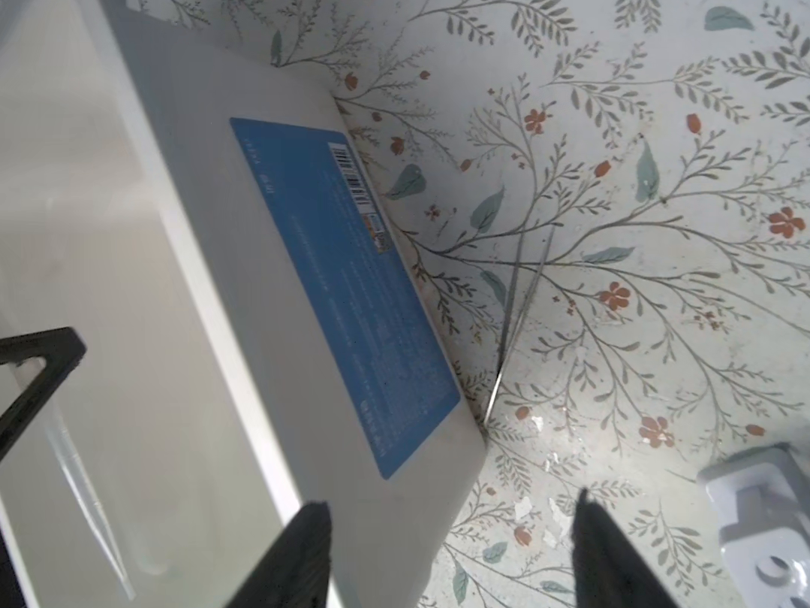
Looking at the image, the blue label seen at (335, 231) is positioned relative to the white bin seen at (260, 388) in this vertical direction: up.
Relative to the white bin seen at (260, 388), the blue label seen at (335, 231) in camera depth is farther.
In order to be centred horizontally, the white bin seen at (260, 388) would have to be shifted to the right.
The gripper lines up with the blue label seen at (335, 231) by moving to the left.
